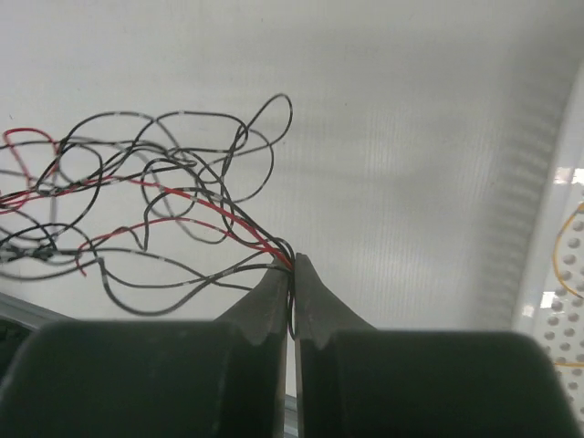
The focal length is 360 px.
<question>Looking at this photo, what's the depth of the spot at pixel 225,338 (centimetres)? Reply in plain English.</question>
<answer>The estimated depth of the spot at pixel 225,338 from the camera is 3.4cm.</answer>
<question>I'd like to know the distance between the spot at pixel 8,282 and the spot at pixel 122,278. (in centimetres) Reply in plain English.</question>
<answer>Straight-line distance, the spot at pixel 8,282 to the spot at pixel 122,278: 24.5cm.</answer>
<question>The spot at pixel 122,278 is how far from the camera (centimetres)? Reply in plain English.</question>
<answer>The spot at pixel 122,278 has a depth from the camera of 43.9cm.</answer>
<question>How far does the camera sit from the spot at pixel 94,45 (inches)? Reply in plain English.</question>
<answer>The depth of the spot at pixel 94,45 is 14.9in.</answer>
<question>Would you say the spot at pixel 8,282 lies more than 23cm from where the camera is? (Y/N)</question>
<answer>Y</answer>
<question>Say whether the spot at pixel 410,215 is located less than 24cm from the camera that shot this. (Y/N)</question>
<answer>N</answer>
